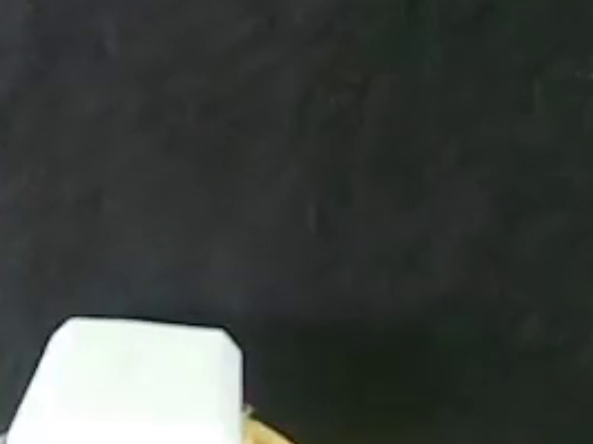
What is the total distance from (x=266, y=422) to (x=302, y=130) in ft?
0.115

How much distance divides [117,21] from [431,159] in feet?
0.126

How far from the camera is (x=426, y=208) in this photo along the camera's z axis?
11.9 cm

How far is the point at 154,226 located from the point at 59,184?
0.012m

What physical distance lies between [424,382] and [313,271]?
1.9 centimetres

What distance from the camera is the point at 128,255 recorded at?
0.118m

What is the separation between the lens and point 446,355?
121 millimetres

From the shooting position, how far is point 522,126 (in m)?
0.117

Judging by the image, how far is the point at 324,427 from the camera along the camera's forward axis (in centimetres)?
12.3

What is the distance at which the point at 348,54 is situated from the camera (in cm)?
11.6

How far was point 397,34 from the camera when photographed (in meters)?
0.115

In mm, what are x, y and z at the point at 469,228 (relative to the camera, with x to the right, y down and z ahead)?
(19, 1, 119)

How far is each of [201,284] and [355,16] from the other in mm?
34

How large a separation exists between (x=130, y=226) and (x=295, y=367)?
0.026 m

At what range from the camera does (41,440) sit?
96 millimetres

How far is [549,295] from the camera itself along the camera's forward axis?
4.75 inches

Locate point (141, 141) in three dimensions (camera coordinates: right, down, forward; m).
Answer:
(-0.018, -0.009, 0.116)

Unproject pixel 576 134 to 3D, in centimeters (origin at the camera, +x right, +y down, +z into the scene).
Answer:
(3.0, -0.9, 11.8)
